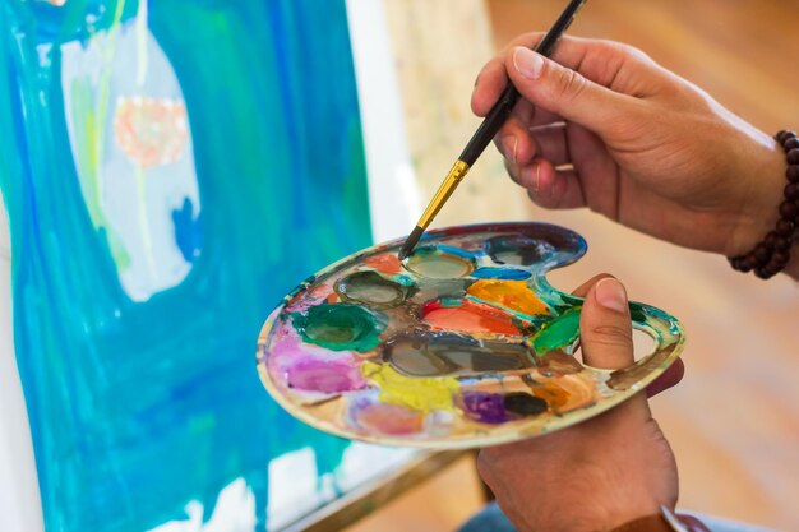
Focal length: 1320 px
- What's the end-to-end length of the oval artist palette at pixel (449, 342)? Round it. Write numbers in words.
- twenty-two centimetres
